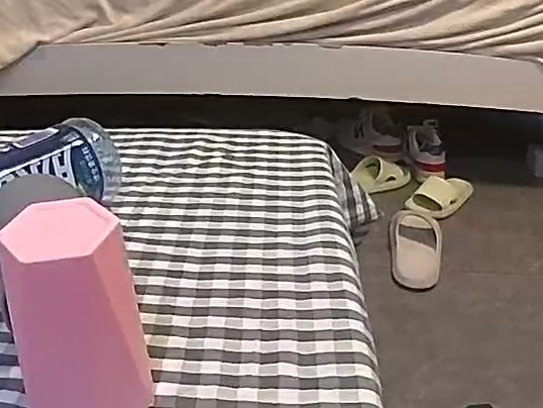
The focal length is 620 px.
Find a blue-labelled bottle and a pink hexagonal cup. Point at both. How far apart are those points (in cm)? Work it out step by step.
Blue-labelled bottle: pixel (78, 153), depth ≈ 43.4 cm
Pink hexagonal cup: pixel (62, 252), depth ≈ 24.5 cm
Offset across the image ≈ 6.7 cm
Depth offset = 43.4 - 24.5 = 18.9 cm
Straight-line distance = sqrt(offset across the image^2 + depth offset^2) = sqrt(6.7^2 + 18.9^2) = 20.1 cm
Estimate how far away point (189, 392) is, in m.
0.303
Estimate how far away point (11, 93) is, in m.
1.618
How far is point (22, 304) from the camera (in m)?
0.253
